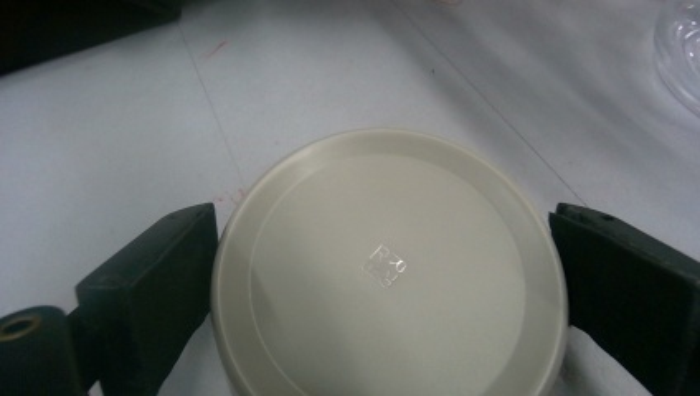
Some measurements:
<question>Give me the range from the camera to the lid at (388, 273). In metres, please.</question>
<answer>0.08 m</answer>
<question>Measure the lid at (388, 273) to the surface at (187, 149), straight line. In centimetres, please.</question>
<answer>9 cm</answer>
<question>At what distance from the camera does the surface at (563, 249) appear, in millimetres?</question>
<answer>79 mm</answer>
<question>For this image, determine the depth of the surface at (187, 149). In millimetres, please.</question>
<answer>124 mm</answer>
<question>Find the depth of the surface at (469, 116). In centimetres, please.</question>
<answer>13 cm</answer>
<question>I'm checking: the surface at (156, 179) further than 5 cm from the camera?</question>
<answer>Yes</answer>
